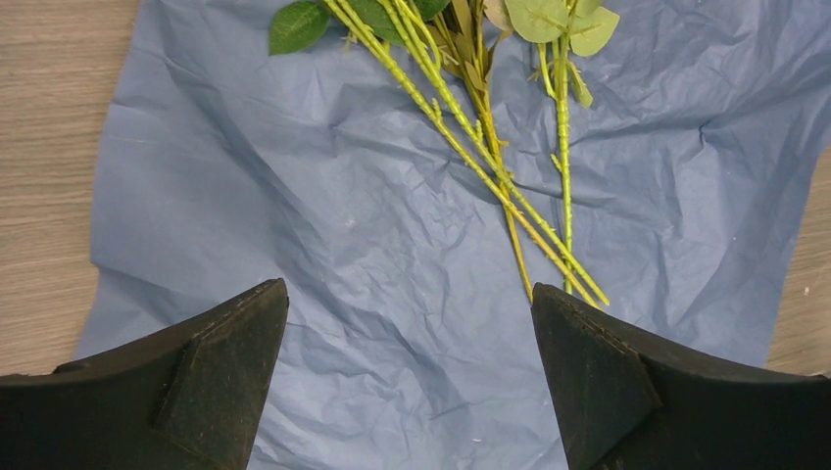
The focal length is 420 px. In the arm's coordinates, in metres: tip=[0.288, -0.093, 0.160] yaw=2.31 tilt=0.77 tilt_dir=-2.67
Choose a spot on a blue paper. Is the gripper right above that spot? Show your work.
Blue paper: at (281, 171)
Going straight down, the gripper lands at: (357, 234)
Offset right in the image ~ -0.047 m
Offset up in the image ~ 0.042 m
Image right, in the arm's axes = (cos(yaw), sin(yaw)) = (cos(2.31), sin(2.31)) = (-0.674, 0.739)
Image up, in the arm's axes = (-sin(yaw), cos(yaw)) = (-0.739, -0.674)
Move = offset right * image right + offset up * image up = -0.047 * (-0.674, 0.739) + 0.042 * (-0.739, -0.674) = (0.001, -0.063) m
New position = tip + move = (0.288, -0.093) + (0.001, -0.063) = (0.289, -0.156) m
Distance to move = sqrt(0.001**2 + (-0.063)**2) = 0.063 m
Lined up (within 0.02 m)? 0.063 >= 0.02, so no
